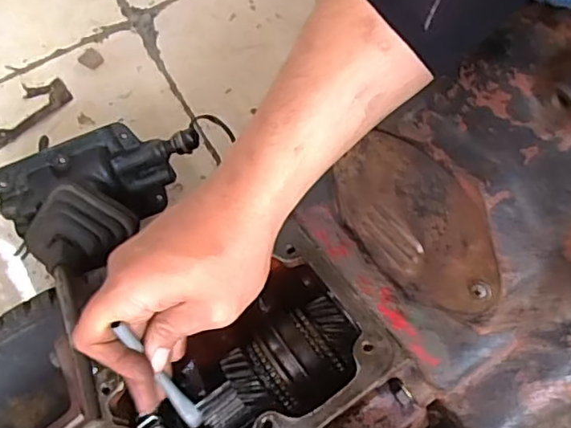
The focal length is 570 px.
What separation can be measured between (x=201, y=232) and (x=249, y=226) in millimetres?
28

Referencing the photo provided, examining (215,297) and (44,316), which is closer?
(215,297)

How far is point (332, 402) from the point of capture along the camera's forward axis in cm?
37.4

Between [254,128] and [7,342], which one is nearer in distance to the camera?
[254,128]

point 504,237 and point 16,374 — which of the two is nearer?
point 504,237

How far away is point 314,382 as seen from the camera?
43.7 centimetres

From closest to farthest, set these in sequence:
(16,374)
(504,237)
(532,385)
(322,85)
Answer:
(322,85)
(504,237)
(532,385)
(16,374)

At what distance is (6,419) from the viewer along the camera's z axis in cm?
50.5

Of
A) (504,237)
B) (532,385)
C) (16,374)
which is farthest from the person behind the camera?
(16,374)

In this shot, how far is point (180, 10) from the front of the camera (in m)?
0.94

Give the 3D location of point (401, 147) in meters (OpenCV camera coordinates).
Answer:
(0.077, -0.044, 0.379)

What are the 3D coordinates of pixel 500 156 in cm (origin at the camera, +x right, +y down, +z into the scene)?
(12.9, -3.4, 34.3)

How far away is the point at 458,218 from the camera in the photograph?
13.99 inches

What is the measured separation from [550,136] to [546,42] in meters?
0.06

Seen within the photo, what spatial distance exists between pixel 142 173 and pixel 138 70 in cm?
25.8

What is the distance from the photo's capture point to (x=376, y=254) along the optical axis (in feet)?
1.36

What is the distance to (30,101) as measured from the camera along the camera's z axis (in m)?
0.86

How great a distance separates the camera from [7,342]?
0.52 metres

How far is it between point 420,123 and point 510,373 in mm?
181

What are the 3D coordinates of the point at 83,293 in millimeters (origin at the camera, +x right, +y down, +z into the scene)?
(-197, 78, 552)

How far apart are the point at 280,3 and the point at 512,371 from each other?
28.58 inches

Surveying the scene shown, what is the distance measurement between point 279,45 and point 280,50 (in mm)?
10

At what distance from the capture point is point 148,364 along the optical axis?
32.9cm
